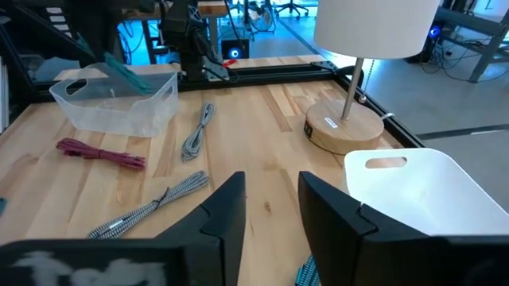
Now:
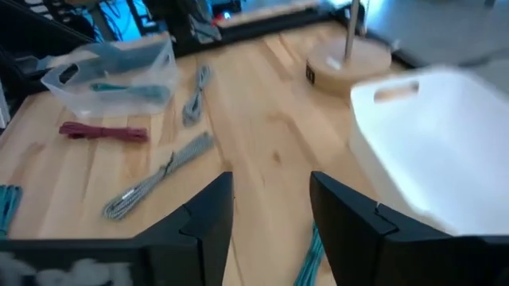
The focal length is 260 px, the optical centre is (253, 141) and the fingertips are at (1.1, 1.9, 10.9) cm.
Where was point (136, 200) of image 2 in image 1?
[123, 231]
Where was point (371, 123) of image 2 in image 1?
[360, 186]
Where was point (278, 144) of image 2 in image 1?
[271, 194]
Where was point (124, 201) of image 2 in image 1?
[111, 231]
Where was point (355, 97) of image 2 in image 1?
[349, 161]
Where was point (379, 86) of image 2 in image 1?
[373, 156]
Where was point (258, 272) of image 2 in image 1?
out of view
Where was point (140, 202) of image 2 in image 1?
[126, 234]
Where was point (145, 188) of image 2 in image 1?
[134, 220]
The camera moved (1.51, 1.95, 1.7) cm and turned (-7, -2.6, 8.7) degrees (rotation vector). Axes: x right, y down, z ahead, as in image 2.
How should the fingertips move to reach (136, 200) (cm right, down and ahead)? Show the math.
In image 1: (123, 231)
Lens distortion: small
With the camera's turn undone = (123, 231) rotated by (7, 2.6, -8.7) degrees = (154, 212)
Parallax in x = 154 - 136 = 18 px
Pixels from centre = 154 - 253 = -99 px
Depth = (focal length * move right - pixels from centre * move ahead) / parallax = (260 * 1.51 - (-99) * 1.7) / 18 = (392.6 - (-168.3)) / 18 = 560.9 / 18 = 31.2 cm
Right of the camera = (x - centre x) * depth / focal length = (136 - 253) * 31.2 / 260 = -14.0 cm
Down from the camera = (y - centre y) * depth / focal length = (200 - 141) * 31.2 / 260 = 7.1 cm
From the fingertips = (right, down, depth) - fingertips = (-14.0, 7.1, 31.2) - (1.1, 1.9, 10.9) = (-15.1, 5.2, 20.3) cm
Would closing now pinch that exact spot? no
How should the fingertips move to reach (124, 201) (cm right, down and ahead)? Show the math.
In image 1: (111, 231)
Lens distortion: small
With the camera's turn undone = (111, 231) rotated by (7, 2.6, -8.7) degrees = (143, 213)
Parallax in x = 143 - 124 = 19 px
Pixels from centre = 143 - 253 = -110 px
Depth = (focal length * move right - pixels from centre * move ahead) / parallax = (260 * 1.51 - (-110) * 1.7) / 19 = (392.6 - (-187)) / 19 = 579.6 / 19 = 30.5 cm
Right of the camera ~ -15.3 cm
Down from the camera ~ 7.1 cm
From the fingertips = (right, down, depth) - fingertips = (-15.3, 7.1, 30.5) - (1.1, 1.9, 10.9) = (-16.4, 5.2, 19.6) cm
Would closing now pinch that exact spot? no
